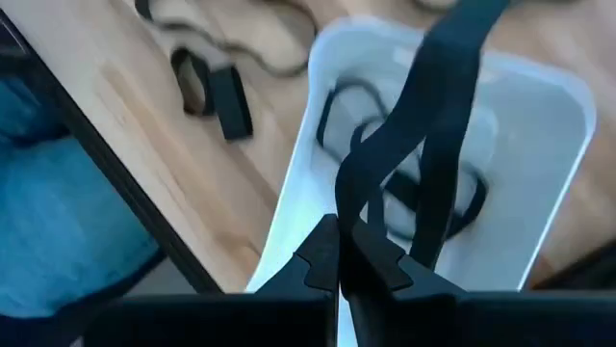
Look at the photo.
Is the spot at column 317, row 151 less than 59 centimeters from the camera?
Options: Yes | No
Yes
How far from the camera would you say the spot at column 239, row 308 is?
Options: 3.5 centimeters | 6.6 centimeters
3.5 centimeters
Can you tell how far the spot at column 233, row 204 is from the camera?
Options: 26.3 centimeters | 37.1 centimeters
26.3 centimeters
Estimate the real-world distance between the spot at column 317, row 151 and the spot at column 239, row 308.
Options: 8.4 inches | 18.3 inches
8.4 inches
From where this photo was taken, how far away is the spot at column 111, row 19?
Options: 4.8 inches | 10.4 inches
10.4 inches
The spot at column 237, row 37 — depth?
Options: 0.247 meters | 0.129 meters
0.247 meters
